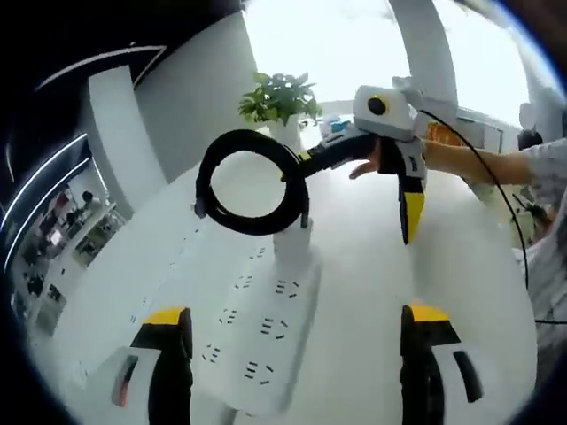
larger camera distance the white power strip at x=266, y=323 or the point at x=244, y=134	the white power strip at x=266, y=323
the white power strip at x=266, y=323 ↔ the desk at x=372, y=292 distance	11.6 cm
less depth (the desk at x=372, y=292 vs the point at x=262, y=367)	the point at x=262, y=367
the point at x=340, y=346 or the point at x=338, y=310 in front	the point at x=340, y=346
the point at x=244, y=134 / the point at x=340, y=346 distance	19.5 cm
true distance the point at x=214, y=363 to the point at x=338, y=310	14.0 cm
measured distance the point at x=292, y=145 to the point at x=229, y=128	182.9 cm
